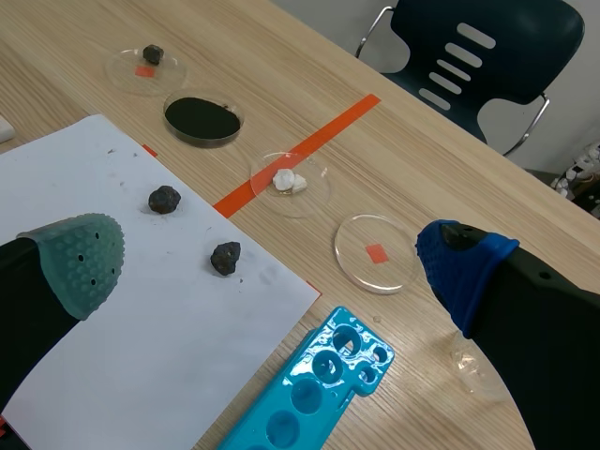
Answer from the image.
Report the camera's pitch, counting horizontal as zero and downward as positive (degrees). 53°
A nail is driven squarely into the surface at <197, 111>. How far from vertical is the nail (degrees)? 3°
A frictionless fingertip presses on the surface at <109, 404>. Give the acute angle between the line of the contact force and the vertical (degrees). 1°
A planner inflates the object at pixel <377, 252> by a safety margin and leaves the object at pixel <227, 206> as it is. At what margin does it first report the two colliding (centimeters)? 12.1 cm
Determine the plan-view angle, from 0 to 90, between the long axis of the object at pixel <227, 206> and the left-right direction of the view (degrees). 52°
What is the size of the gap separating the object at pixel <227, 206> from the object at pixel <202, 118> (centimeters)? 4.7 cm
